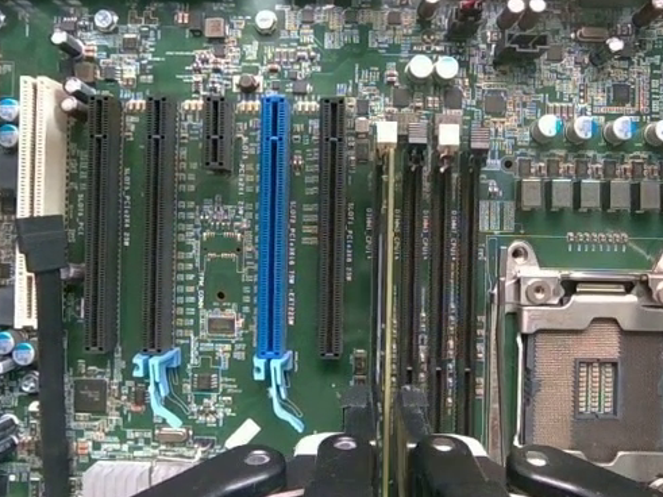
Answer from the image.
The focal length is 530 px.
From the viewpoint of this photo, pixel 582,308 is 18.4 cm away.
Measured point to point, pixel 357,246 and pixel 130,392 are 9.8 cm apart.
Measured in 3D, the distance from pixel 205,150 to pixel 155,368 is 7.6 cm.
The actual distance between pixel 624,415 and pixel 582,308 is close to 4.2 cm.
